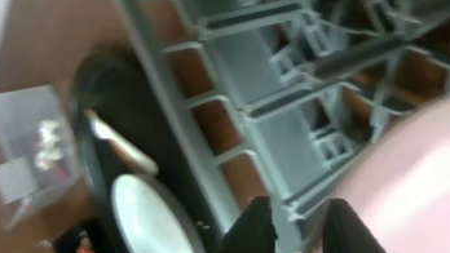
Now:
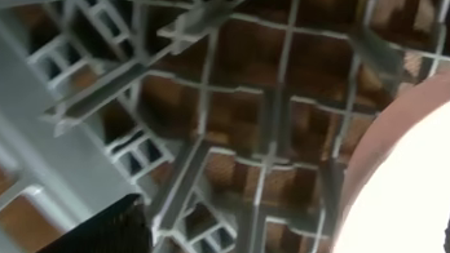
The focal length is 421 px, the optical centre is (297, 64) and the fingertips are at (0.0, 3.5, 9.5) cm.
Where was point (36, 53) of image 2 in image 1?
[276, 54]
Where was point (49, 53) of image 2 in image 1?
[282, 57]
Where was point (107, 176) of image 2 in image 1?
[307, 156]
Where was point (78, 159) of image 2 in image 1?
[287, 138]
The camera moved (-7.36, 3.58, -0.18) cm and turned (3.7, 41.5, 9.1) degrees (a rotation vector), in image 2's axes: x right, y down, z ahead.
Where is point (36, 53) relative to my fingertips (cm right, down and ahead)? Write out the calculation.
Same point in image 1: (276, 54)
Lens distortion: small
Without the rotation = (276, 54) rotated by (-3.7, -41.5, -9.1) degrees = (-113, 121)
Shift in x = -113 − 36 = -149 px
Pixels from centre = -113 − 297 = -410 px
Depth = (focal length × move right − pixels from centre × move ahead) ÷ shift = (421 × (-7.36) − (-410) × (-0.18)) ÷ (-149) = (-3098.56 − 73.8) ÷ (-149) = -3172.36 ÷ (-149) = 21.3 cm
Right of the camera = (x − centre x) × depth ÷ focal length = (36 − 297) × 21.3 ÷ 421 = -13.2 cm
Down from the camera = (y − centre y) × depth ÷ focal length = (53 − 64) × 21.3 ÷ 421 = -0.6 cm
Offset = (right, down, depth) − fingertips = (-13.2, -0.6, 21.3) − (0.0, 3.5, 9.5) = (-13.2, -4.1, 11.8) cm
Between the fingers? no
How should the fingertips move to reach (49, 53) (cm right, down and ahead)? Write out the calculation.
Same point in image 1: (282, 57)
Lens distortion: small
Without the rotation = (282, 57) rotated by (-3.7, -41.5, -9.1) degrees = (-100, 123)
Shift in x = -100 − 49 = -149 px
Pixels from centre = -100 − 297 = -397 px
Depth = (focal length × move right − pixels from centre × move ahead) ÷ shift = (421 × (-7.36) − (-397) × (-0.18)) ÷ (-149) = (-3098.56 − 71.46) ÷ (-149) = -3170.02 ÷ (-149) = 21.3 cm
Right of the camera ≈ -12.7 cm
Down from the camera ≈ -0.6 cm
Offset = (right, down, depth) − fingertips = (-12.7, -0.6, 21.3) − (0.0, 3.5, 9.5) = (-12.7, -4.1, 11.8) cm
Between the fingers? no
